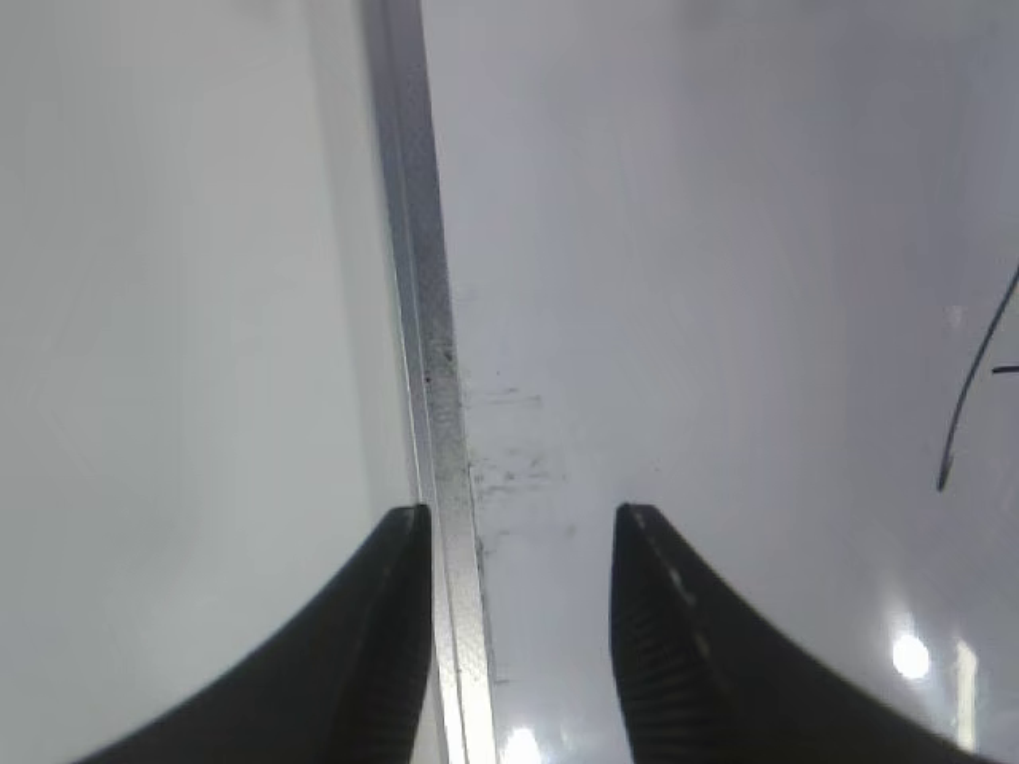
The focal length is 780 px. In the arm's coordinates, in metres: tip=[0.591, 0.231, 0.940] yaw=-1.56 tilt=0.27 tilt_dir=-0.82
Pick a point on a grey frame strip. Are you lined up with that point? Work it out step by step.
Grey frame strip: pixel (394, 31)
Spot straight below the gripper: (432, 386)
Error right in the picture ≈ -0.011 m
Error up in the picture ≈ 0.108 m
Picture right, in the arm's axes = (cos(yaw), sin(yaw)) = (cos(-1.56), sin(-1.56)) = (0.011, -1.000)
Picture up, in the arm's axes = (-sin(yaw), cos(yaw)) = (1.000, 0.011)
Move = error right × picture right + error up × picture up = -0.011 × (0.011, -1.000) + 0.108 × (1.000, 0.011) = (0.108, 0.012) m
Target = tip + move = (0.591, 0.231) + (0.108, 0.012) = (0.699, 0.243) m
Length of the move = √(0.108² + 0.012²) = 0.109 m
Lined up (within 0.02 m)? 0.109 ≥ 0.02, so no
